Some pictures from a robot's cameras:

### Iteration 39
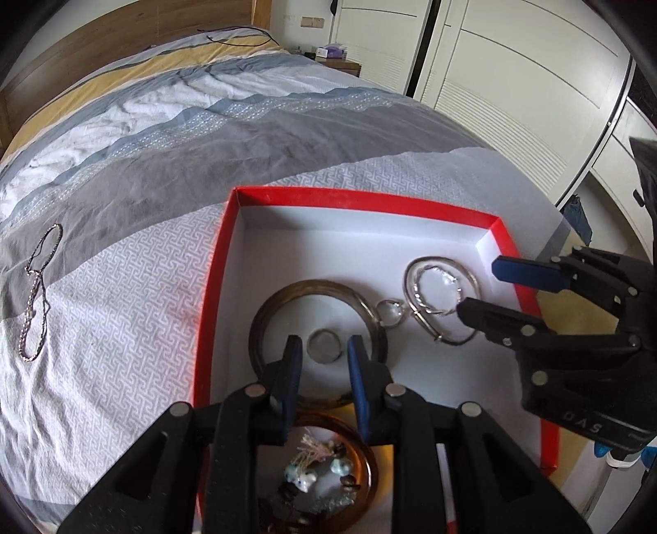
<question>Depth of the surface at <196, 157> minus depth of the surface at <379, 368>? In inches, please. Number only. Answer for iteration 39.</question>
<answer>4.8</answer>
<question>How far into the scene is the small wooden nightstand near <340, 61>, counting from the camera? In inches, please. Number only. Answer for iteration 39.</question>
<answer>43.8</answer>

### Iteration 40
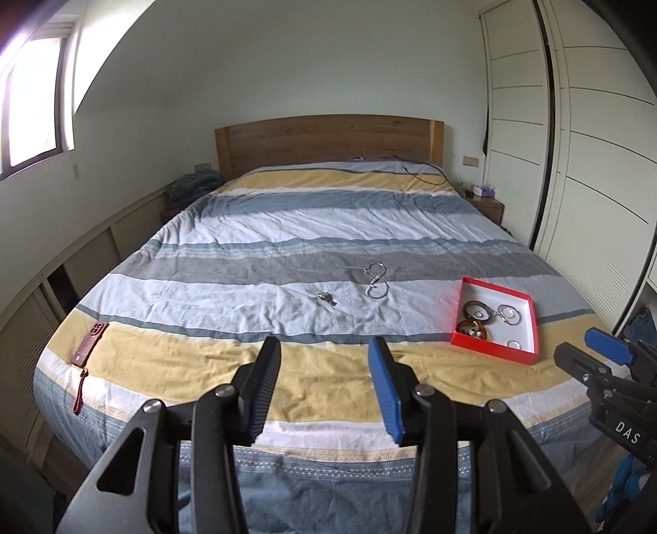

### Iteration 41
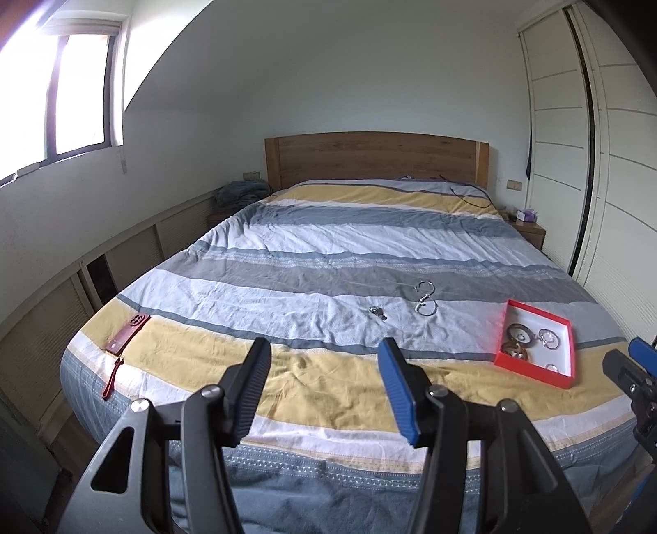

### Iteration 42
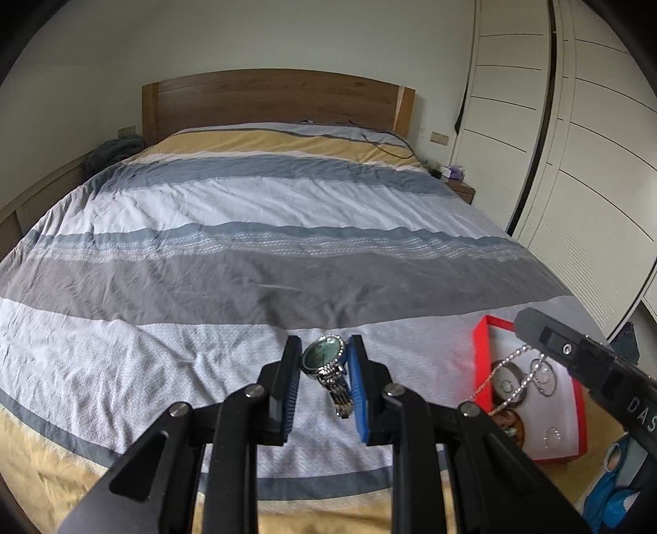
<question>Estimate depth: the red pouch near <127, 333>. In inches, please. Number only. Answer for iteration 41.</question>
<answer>20.1</answer>
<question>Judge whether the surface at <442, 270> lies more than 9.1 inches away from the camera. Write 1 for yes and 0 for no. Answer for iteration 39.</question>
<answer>0</answer>
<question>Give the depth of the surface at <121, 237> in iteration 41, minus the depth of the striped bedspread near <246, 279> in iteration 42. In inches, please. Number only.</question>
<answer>30.0</answer>
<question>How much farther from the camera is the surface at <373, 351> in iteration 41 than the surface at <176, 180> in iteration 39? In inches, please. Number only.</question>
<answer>11.1</answer>
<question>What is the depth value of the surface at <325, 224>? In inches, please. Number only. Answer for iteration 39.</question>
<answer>6.7</answer>
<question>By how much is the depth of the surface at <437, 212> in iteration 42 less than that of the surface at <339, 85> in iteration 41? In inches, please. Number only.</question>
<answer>34.9</answer>
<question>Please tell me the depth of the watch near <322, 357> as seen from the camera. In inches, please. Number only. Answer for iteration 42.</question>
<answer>4.3</answer>
